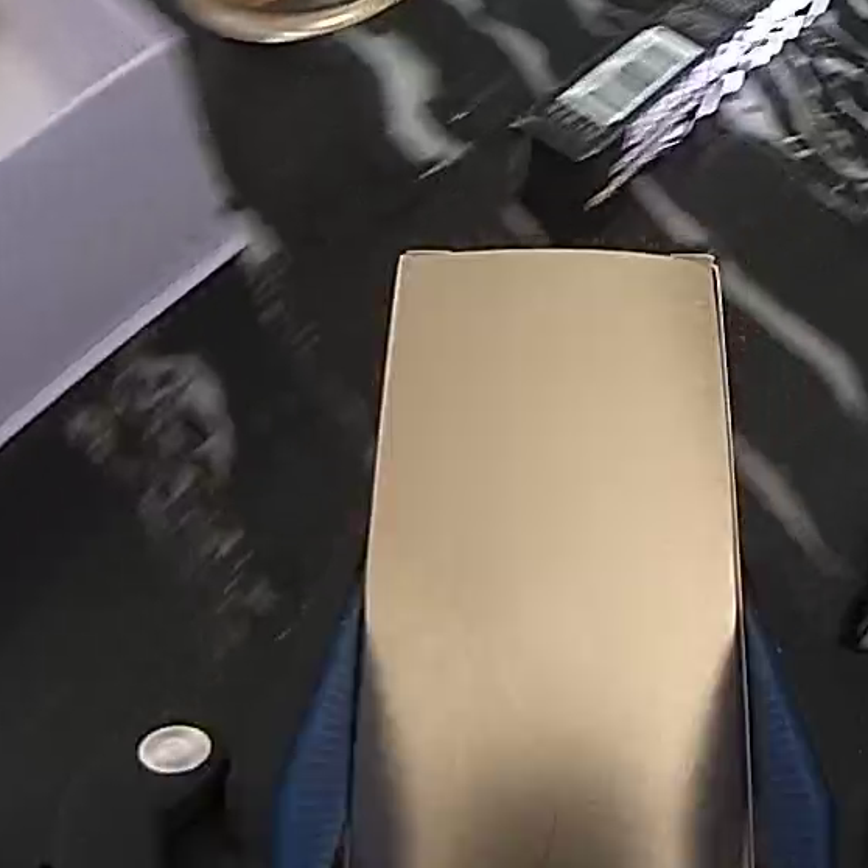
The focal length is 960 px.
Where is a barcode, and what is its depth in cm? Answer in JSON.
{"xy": [644, 63], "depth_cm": 20.0}
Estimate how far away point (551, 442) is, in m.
0.115
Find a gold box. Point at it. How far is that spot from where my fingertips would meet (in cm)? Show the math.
Where the fingertips would meet: at (539, 569), depth ≈ 13.1 cm
Gold box: at (549, 828), depth ≈ 9.3 cm
Ahead = object depth - fingertip depth = 9.3 - 13.1 = -3.8 cm
Right of the fingertips ≈ 0.1 cm
Down from the fingertips ≈ 2.0 cm
Distance = √(ahead² + right² + down²) = √((-3.8)² + 0.1² + 2.0²) = 4.3 cm
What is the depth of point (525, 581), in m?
0.106
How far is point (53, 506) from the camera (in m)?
0.164
